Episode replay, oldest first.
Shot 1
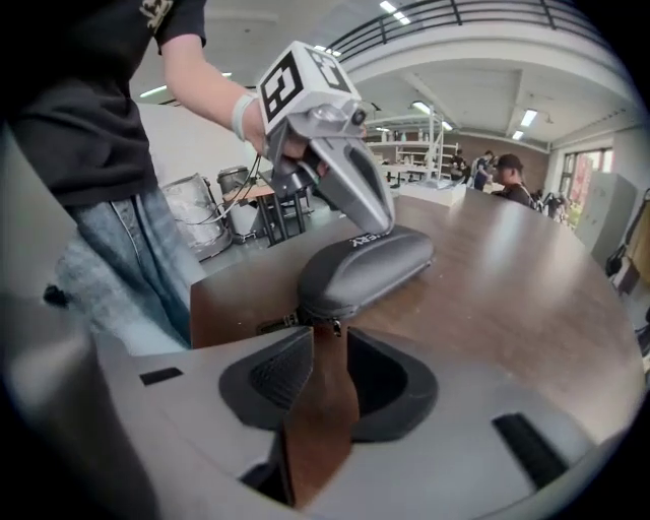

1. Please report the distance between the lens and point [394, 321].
Roughly 136 millimeters from the viewpoint.
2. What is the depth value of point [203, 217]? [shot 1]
Depth: 1580 millimeters.
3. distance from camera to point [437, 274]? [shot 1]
Estimated at 180 millimeters.
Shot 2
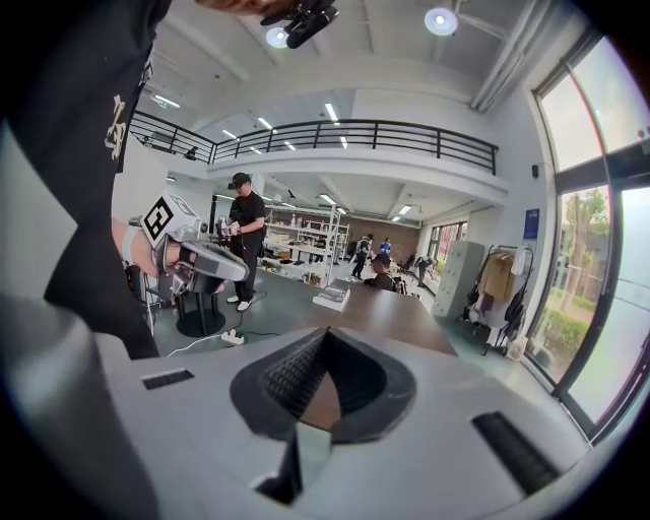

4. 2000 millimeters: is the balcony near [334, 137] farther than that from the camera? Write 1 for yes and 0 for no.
1
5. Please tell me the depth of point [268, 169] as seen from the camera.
3291 millimeters, roughly.
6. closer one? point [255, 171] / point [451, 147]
Closer: point [451, 147]
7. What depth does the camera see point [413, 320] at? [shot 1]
133 millimeters from the camera.
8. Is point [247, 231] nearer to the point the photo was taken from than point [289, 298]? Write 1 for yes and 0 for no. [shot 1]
0
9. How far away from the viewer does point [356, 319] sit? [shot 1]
Depth: 143 millimeters.
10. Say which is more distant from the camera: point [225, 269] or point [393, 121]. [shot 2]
Point [393, 121] is farther.
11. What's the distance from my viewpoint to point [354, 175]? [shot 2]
That's 2735 millimeters.
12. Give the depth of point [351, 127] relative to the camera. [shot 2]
Maybe 2758 millimeters.
